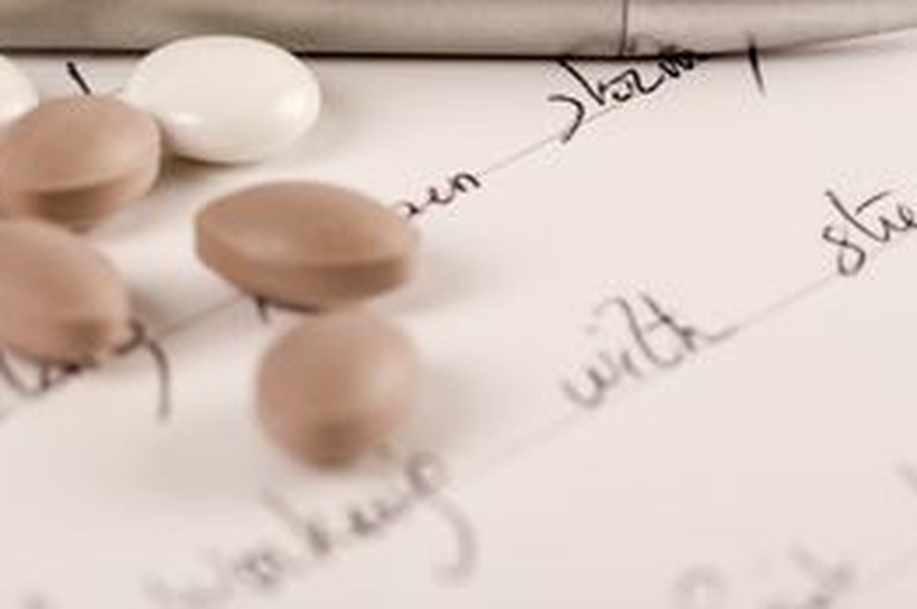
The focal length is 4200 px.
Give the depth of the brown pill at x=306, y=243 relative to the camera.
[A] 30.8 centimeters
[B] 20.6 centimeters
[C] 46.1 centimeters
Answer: B
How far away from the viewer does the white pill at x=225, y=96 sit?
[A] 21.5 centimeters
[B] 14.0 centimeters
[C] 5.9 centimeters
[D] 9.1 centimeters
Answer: A
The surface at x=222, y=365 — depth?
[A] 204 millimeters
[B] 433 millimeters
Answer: A
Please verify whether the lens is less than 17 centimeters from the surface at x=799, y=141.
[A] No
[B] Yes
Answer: A
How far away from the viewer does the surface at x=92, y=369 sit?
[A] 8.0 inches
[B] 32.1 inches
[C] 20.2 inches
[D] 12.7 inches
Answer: A
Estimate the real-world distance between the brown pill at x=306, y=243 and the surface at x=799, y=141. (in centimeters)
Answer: 2.9 centimeters
